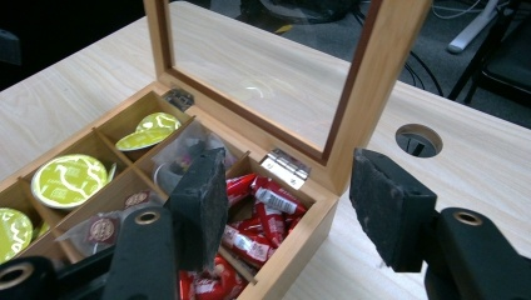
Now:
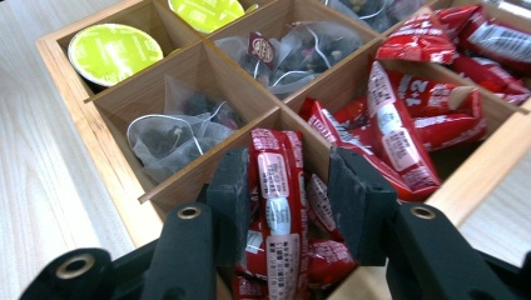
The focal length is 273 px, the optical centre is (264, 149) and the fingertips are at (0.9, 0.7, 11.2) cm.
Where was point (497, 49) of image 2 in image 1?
[271, 205]
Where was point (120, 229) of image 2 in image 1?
out of view
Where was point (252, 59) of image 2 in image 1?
[91, 243]
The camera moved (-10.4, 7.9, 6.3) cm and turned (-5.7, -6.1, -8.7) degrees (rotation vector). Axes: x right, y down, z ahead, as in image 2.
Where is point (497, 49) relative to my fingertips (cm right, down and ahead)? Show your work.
Same point in image 1: (271, 205)
Lens distortion: small
Corrected for the turn = (271, 205) rotated by (5.7, 6.1, 8.7) degrees = (293, 180)
Parallax in x = 293 − 497 = -204 px
Pixels from centre = 293 − 264 = 29 px
Depth = (focal length × move right − pixels from centre × move ahead) / parallax = (273 × (-10.4) − 29 × 6.3) / (-204) = (-2839.2 − 182.7) / (-204) = -3021.9 / (-204) = 14.8 cm
Right of the camera = (x − centre x) × depth / focal length = (497 − 264) × 14.8 / 273 = 12.6 cm
Down from the camera = (y − centre y) × depth / focal length = (49 − 149) × 14.8 / 273 = -5.4 cm
From the fingertips = (right, down, depth) − fingertips = (12.6, -5.4, 14.8) − (0.9, 0.7, 11.2) = (11.7, -6.1, 3.6) cm
Between the fingers? no
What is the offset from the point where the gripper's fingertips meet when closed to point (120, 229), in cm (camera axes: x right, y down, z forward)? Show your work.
Same point in image 1: out of view, so can't triangulate
Depth ≈ 17.8 cm
Right of the camera = (x − centre x) × depth / focal length = (120 − 264) × 17.8 / 273 = -9.4 cm
Down from the camera = (y − centre y) × depth / focal length = (229 − 149) × 17.8 / 273 = 5.2 cm
From the fingertips = (right, down, depth) − fingertips = (-9.4, 5.2, 17.8) − (0.9, 0.7, 11.2) = (-10.3, 4.5, 6.6) cm
Between the fingers? no
